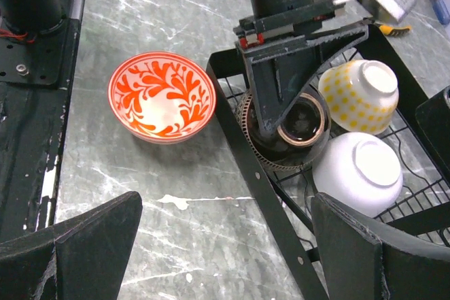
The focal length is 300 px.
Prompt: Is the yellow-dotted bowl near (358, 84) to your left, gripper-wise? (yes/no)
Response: no

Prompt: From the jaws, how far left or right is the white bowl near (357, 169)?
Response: 13.8 cm to the right

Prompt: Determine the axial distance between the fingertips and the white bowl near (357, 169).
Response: roughly 12.2 cm

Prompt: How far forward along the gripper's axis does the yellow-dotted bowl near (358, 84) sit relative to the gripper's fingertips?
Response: roughly 24.3 cm

